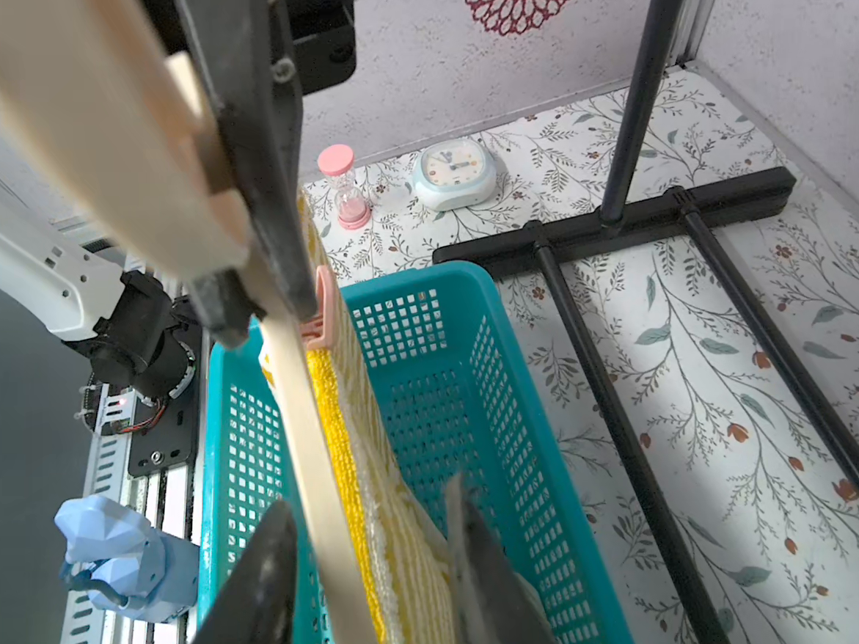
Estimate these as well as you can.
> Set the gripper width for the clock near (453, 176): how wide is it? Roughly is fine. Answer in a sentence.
The real-world width of the clock near (453, 176) is close to 108 mm.
